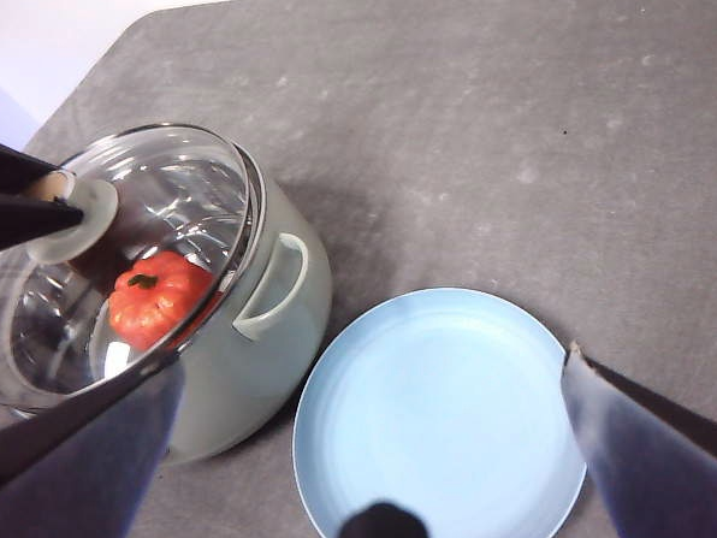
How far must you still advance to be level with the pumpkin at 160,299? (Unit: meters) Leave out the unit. 0.242
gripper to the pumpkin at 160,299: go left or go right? left
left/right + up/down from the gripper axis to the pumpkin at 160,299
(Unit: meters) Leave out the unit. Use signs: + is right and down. (-0.155, 0.098)
